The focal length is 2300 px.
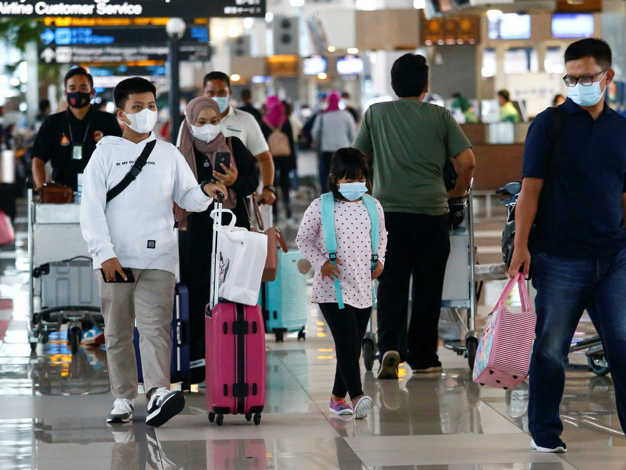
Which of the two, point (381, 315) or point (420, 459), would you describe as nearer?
point (420, 459)

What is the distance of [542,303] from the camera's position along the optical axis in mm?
10156

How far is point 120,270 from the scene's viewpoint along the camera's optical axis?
11.0 meters

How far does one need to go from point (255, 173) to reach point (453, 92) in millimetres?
49170

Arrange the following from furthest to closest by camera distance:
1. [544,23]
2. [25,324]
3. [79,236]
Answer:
[544,23] → [25,324] → [79,236]

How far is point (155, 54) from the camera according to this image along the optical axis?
136ft

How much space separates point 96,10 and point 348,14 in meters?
43.5

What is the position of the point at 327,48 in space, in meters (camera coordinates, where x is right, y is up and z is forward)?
(0.47, 5.82, 72.00)

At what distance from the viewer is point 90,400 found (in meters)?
13.0

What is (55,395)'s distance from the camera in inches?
522

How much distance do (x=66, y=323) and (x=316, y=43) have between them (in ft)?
197

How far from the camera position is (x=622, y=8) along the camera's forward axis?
4768cm

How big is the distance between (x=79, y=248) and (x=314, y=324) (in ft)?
11.4

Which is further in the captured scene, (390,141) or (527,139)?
(390,141)

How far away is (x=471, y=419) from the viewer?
1191 cm

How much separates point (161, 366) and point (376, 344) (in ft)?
13.0

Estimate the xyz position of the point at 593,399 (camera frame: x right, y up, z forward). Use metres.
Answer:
(1.58, -0.93, 12.96)

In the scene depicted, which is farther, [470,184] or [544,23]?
[544,23]

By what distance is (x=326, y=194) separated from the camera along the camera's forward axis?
474 inches

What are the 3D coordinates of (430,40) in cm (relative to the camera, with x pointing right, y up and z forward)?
(307, 506, 6006)

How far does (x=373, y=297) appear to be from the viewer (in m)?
12.3

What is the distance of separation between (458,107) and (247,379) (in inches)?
1640

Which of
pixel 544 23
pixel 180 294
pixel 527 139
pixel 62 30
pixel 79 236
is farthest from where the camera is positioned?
pixel 544 23
